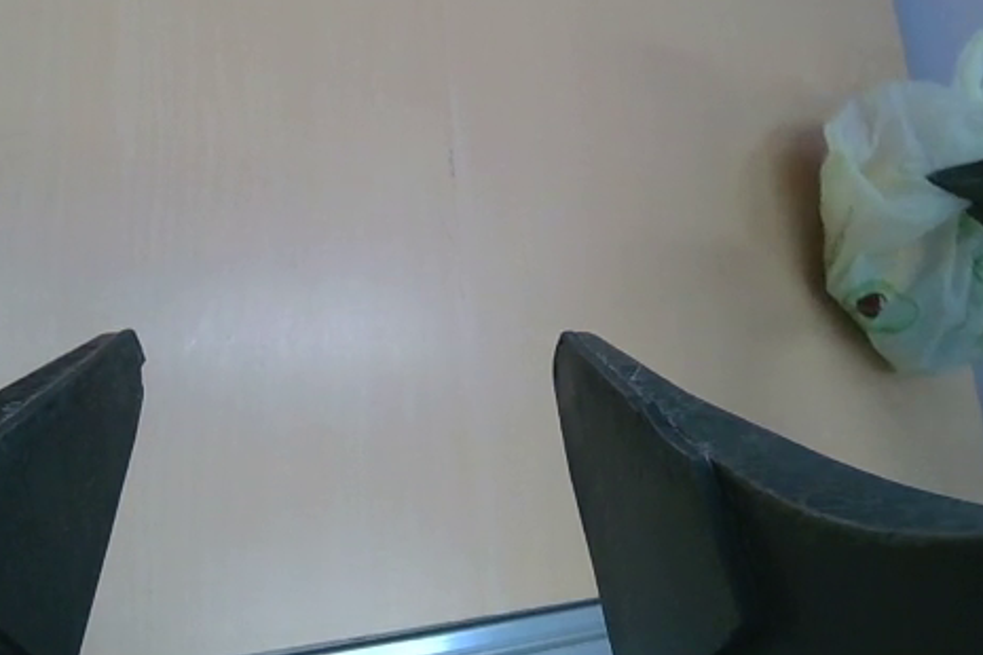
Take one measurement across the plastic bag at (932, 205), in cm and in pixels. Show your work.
Actual size: about 22.9 cm
Endpoints: (923, 84), (945, 368)
Size in pixels = sqrt((945 - 923)^2 + (368 - 84)^2) = 285 px
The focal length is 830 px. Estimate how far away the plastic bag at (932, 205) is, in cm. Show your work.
Depth = focal length * actual size / size in pixels = 830 * 22.9 / 285 = 66.7 cm
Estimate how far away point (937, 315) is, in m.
0.624
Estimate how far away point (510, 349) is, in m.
0.487
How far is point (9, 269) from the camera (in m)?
0.353
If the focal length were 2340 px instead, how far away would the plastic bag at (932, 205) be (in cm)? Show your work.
Depth = focal length * actual size / size in pixels = 2340 * 22.9 / 285 = 188.0 cm
